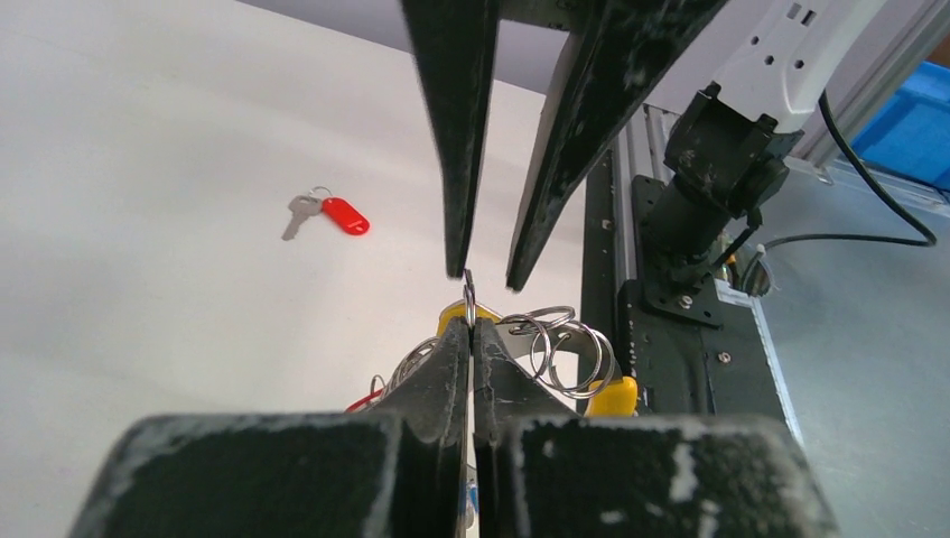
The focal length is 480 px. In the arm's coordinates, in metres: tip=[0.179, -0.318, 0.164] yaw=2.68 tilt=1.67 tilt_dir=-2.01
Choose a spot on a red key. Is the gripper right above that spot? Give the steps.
Red key: at (351, 221)
Spot straight below the gripper: (413, 509)
Error right in the picture ≈ -0.072 m
Error up in the picture ≈ 0.216 m
Picture right, in the arm's axes = (cos(yaw), sin(yaw)) = (cos(2.68), sin(2.68)) = (-0.895, 0.445)
Picture up, in the arm's axes = (-sin(yaw), cos(yaw)) = (-0.445, -0.895)
Move = error right * picture right + error up * picture up = -0.072 * (-0.895, 0.445) + 0.216 * (-0.445, -0.895) = (-0.032, -0.225) m
Target = tip + move = (0.179, -0.318) + (-0.032, -0.225) = (0.147, -0.543) m
Length of the move = sqrt((-0.032)^2 + (-0.225)^2) = 0.227 m
Lined up (within 0.02 m)? 0.227 >= 0.02, so no
